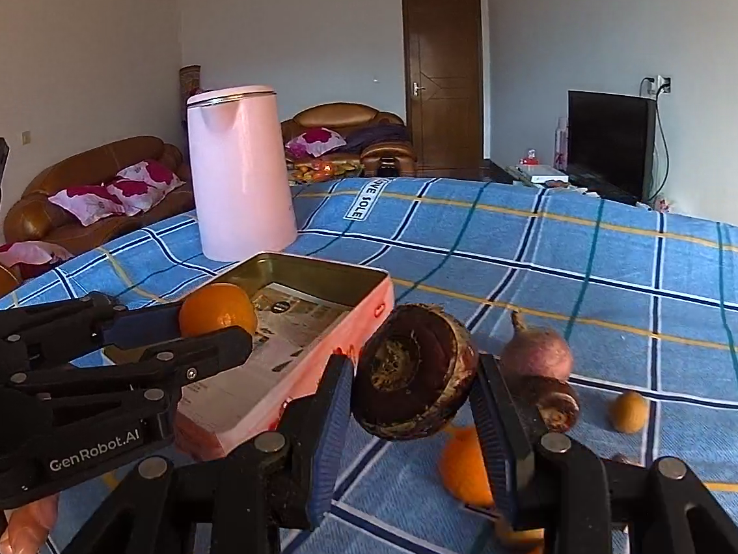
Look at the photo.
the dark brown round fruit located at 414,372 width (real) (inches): 1.6
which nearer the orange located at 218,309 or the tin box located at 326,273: orange
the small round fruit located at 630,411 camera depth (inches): 7.9
